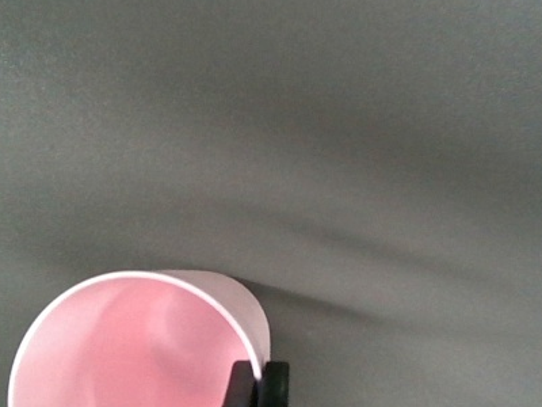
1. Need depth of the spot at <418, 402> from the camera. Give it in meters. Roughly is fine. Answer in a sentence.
The camera is 0.23 m from the spot at <418, 402>.
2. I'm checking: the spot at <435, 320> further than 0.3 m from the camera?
No.
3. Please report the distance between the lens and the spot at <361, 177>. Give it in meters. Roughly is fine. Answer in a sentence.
It's about 0.23 m away.
